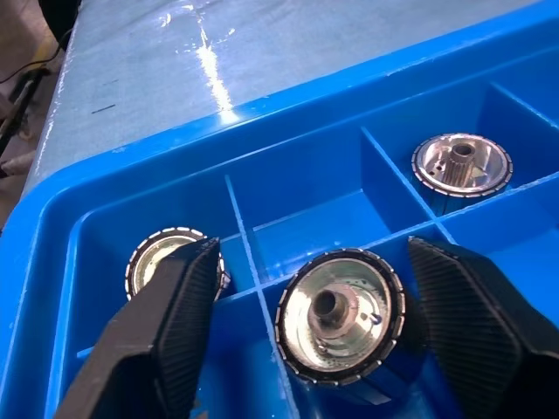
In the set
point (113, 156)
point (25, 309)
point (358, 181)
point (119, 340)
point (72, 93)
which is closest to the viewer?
point (119, 340)

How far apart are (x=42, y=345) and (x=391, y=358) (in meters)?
0.09

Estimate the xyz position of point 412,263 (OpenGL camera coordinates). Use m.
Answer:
(0.041, -0.016, -0.101)

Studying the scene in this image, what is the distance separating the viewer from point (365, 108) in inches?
5.33

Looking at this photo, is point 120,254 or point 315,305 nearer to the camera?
point 315,305

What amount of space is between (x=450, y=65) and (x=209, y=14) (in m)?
0.30

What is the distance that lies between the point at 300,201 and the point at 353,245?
3.1 centimetres

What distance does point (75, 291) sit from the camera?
0.361ft

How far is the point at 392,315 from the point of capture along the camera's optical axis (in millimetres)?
90

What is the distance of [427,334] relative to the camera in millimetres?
94

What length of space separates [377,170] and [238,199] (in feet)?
0.19

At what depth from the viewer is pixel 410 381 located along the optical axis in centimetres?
9.8

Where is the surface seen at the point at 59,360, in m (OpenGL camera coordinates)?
(-0.059, -0.042, -0.094)

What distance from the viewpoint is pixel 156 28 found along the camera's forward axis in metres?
0.36

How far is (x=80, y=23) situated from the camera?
41.8 cm

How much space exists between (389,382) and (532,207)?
8.0 centimetres

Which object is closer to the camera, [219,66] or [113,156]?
[113,156]

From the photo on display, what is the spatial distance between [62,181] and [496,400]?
14.1 centimetres

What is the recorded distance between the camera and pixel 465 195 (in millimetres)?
127

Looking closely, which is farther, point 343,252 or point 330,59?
point 330,59

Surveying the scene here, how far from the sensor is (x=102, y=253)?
13.2 cm

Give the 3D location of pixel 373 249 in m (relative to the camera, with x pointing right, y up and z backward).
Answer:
(0.031, -0.013, -0.106)

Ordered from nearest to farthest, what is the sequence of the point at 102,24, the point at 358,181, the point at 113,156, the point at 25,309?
the point at 25,309, the point at 113,156, the point at 358,181, the point at 102,24
